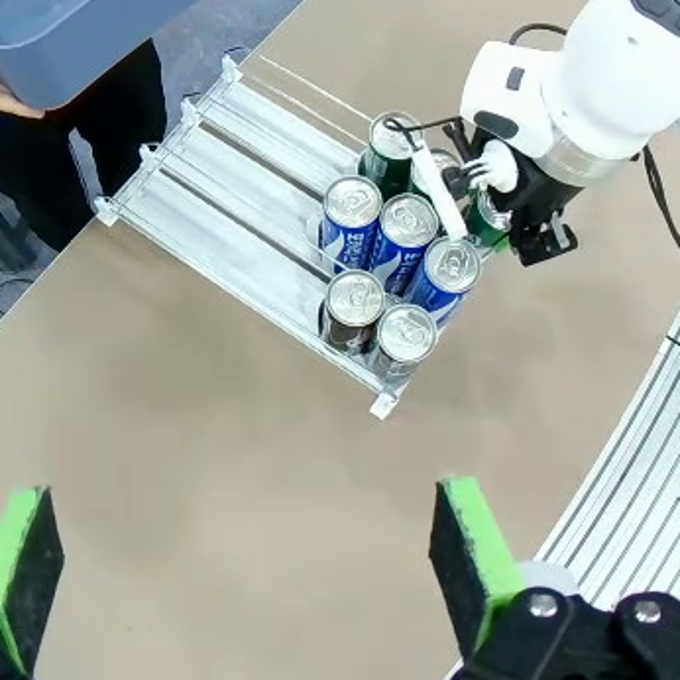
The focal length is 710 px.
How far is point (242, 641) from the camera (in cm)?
62.3
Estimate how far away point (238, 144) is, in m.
0.796
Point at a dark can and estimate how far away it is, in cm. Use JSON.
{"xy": [354, 301], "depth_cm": 60.2}
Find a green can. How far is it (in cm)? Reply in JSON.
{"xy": [386, 164], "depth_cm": 63.9}
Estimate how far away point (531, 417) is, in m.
0.680
